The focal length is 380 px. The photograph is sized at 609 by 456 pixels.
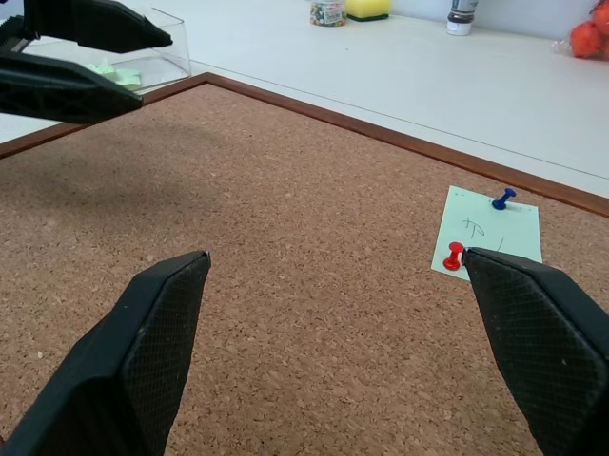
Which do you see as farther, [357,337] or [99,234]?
[99,234]

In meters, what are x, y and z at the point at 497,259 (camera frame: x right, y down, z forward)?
(0.046, 0.007, 0.087)

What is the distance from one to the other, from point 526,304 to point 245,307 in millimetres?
110

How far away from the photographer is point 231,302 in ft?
0.527

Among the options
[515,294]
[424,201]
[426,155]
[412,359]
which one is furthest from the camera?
[426,155]

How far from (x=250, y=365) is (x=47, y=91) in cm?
13.7

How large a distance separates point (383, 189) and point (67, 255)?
0.570 ft

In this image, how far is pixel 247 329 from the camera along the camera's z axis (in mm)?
151

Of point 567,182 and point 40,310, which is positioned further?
point 567,182

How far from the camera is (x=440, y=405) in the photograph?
12.9 centimetres

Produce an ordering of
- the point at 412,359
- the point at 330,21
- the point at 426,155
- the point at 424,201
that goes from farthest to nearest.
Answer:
the point at 330,21 → the point at 426,155 → the point at 424,201 → the point at 412,359

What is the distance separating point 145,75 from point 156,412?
389mm

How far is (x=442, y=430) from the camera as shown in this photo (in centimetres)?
12.3

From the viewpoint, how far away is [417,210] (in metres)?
0.213

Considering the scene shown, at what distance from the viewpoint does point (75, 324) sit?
0.151 meters

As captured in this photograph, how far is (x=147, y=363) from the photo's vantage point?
6.4 centimetres

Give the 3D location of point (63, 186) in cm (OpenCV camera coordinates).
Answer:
(-14.3, -2.5, 22.4)

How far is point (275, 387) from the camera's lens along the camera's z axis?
0.436 ft

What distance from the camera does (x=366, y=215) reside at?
20.8cm

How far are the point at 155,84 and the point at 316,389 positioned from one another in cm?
35.9

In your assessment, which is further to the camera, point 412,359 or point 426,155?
point 426,155

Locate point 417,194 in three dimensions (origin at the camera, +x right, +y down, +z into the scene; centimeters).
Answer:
(7.0, -2.1, 22.5)

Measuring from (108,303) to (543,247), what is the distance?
0.693 ft
